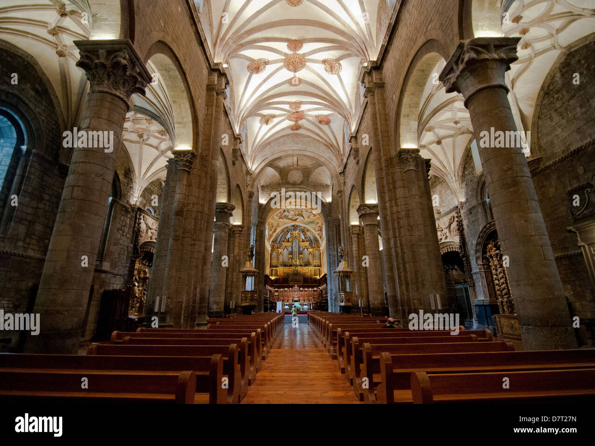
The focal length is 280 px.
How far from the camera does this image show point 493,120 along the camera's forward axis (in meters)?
4.95

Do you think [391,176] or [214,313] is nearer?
[391,176]

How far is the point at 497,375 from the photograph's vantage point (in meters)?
2.19

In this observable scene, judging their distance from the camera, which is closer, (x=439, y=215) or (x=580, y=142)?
(x=580, y=142)

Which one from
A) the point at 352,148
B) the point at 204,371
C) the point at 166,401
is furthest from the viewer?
the point at 352,148

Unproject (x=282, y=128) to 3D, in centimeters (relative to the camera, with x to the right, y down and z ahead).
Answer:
(-113, -736, 2190)

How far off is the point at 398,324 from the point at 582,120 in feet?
31.5

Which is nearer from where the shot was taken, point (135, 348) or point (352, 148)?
point (135, 348)

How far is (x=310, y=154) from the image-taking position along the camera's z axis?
2380cm

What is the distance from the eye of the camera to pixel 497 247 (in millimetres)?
14677

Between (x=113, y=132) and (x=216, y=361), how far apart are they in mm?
4706

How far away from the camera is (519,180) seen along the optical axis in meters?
4.61

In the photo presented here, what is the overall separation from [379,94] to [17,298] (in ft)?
49.5

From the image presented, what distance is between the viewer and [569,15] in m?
9.40

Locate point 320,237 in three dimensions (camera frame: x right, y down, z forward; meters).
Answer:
(3.27, 2.12, 39.93)

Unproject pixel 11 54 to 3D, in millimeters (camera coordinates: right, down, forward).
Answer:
(-10025, -5936, 9778)

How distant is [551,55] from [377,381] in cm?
1441

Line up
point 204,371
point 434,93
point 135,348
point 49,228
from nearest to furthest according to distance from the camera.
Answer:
point 204,371
point 135,348
point 49,228
point 434,93

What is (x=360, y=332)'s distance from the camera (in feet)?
17.6

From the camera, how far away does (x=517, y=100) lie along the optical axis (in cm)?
1214

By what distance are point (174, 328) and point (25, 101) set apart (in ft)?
32.6

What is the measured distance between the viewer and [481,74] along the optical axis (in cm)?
526

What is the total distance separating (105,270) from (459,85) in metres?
16.6
